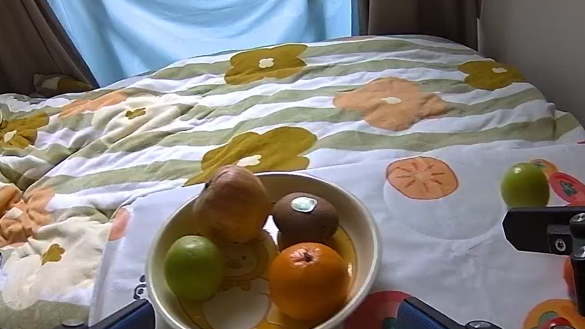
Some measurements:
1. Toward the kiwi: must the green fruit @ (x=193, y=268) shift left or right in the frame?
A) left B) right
B) right
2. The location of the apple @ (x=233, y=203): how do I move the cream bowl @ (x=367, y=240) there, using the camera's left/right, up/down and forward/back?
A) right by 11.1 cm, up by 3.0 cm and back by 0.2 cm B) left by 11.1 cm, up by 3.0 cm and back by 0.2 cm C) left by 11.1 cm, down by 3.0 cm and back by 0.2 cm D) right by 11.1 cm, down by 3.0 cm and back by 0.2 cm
B) left by 11.1 cm, up by 3.0 cm and back by 0.2 cm
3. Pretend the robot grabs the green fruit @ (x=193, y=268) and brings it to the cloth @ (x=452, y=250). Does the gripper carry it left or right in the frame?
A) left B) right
B) right
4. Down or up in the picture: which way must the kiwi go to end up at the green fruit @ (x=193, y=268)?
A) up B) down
B) down
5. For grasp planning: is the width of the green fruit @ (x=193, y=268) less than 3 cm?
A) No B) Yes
A) No
